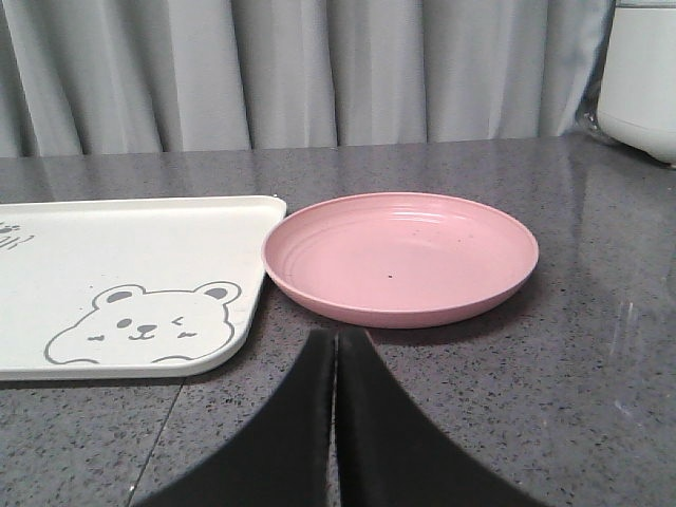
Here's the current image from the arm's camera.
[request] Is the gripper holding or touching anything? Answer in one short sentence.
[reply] No, the gripper doesn't appear to be holding or touching anything.
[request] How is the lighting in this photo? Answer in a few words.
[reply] Bright and fairly even.
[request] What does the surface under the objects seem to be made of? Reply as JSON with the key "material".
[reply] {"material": "speckled stone or a stone-like material"}
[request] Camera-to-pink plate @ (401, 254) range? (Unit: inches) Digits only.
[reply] 16.1
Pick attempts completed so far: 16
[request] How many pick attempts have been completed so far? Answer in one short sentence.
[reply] So far, 16 pick attempts have been completed.
